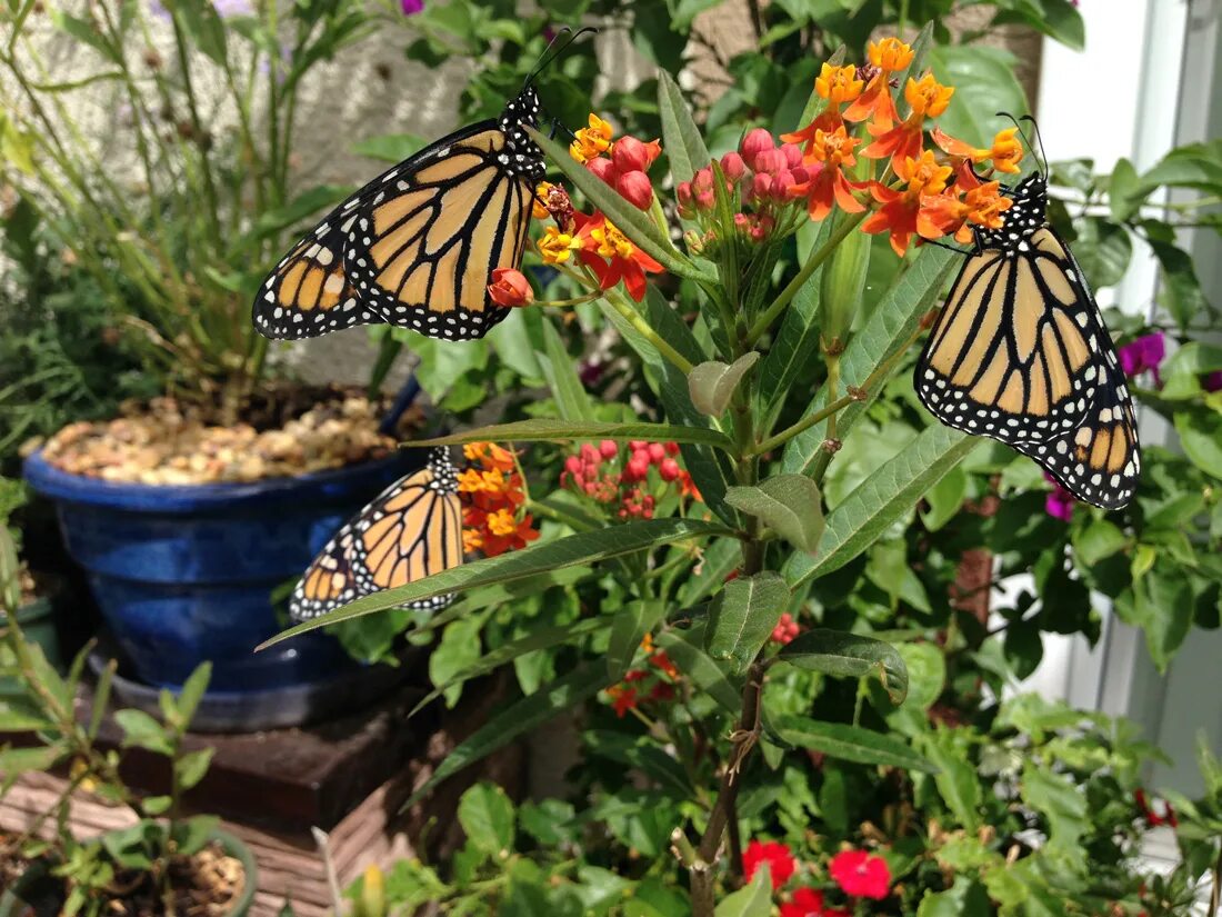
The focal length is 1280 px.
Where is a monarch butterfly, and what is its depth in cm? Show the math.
Position in the image: (1033, 357)
Opposite edges: (1025, 119), (1095, 504)
Apparent size = sqrt((1095 - 1025)**2 + (504 - 119)**2) = 391 px
Real size ~ 6.7 cm
Distance = focal length * real size / apparent size = 1280 * 6.7 / 391 = 21.9 cm
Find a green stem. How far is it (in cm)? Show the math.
Position in the image: (802, 278)
Opposite edges: (747, 342), (860, 212)
Apparent size = sqrt((860 - 747)**2 + (342 - 212)**2) = 172 px
Real size ~ 2.7 cm
Distance = focal length * real size / apparent size = 1280 * 2.7 / 172 = 20.1 cm
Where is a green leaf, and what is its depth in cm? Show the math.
Position in the image: (523, 566)
Opposite edges: (259, 647), (721, 526)
Apparent size = sqrt((721 - 259)**2 + (647 - 526)**2) = 478 px
Real size ~ 7.7 cm
Distance = focal length * real size / apparent size = 1280 * 7.7 / 478 = 20.6 cm
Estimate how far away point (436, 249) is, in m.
0.263
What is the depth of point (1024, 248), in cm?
21.9
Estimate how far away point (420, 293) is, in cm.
25.4
